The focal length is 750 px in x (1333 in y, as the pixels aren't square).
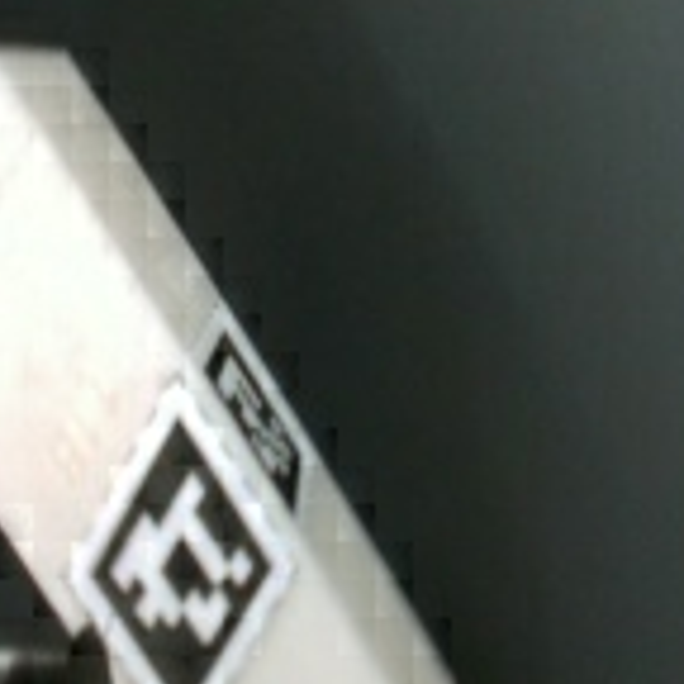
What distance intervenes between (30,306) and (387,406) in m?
0.064

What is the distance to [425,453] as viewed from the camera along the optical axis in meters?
0.147

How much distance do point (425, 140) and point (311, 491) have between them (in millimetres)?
43

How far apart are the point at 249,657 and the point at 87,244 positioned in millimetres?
44

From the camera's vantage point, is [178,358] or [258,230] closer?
[178,358]

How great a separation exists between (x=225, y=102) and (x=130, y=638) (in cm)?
5.6

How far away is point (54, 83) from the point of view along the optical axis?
0.418 feet

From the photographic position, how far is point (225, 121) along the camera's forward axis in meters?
0.141

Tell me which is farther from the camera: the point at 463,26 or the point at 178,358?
the point at 463,26

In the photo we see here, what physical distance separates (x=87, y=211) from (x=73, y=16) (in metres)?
0.035

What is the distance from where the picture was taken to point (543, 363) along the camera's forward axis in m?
0.145

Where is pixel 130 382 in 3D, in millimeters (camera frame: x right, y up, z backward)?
(-32, -3, -117)

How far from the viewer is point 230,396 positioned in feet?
0.407

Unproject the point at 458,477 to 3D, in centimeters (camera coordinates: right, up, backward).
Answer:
(2.3, -1.5, -14.7)

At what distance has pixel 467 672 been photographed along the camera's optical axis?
151mm

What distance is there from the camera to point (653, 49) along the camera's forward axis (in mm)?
138

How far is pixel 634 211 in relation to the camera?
0.141m

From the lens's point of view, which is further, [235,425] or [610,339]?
[610,339]

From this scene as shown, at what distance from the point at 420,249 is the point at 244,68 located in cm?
3.8

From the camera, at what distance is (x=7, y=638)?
152 millimetres

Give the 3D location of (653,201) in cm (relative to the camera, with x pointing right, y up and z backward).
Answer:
(6.0, 1.5, -14.1)
